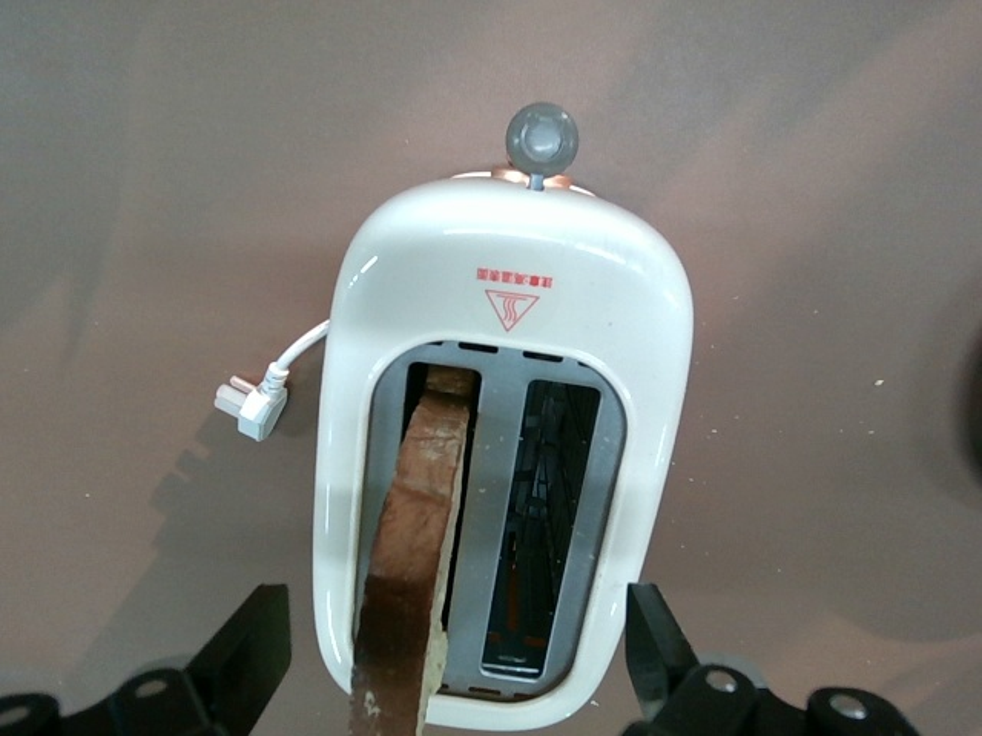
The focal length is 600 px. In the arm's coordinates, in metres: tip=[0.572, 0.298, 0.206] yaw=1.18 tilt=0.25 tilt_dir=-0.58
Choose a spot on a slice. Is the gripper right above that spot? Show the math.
Slice: at (401, 643)
Spot straight below the gripper: (475, 490)
Gap right in the image ≈ -0.013 m
Gap up in the image ≈ 0.000 m
Image right, in the arm's axes = (cos(yaw), sin(yaw)) = (cos(1.18), sin(1.18)) = (0.381, 0.925)
Image up, in the arm's axes = (-sin(yaw), cos(yaw)) = (-0.925, 0.381)
Move = gap right · image right + gap up · image up = -0.013 · (0.381, 0.925) + 0.000 · (-0.925, 0.381) = (-0.005, -0.012) m
Target = tip + move = (0.572, 0.298) + (-0.005, -0.012) = (0.567, 0.286) m
Length of the move = √((-0.005)² + (-0.012)²) = 0.013 m
Lined up (within 0.02 m)? 0.013 < 0.02, so yes
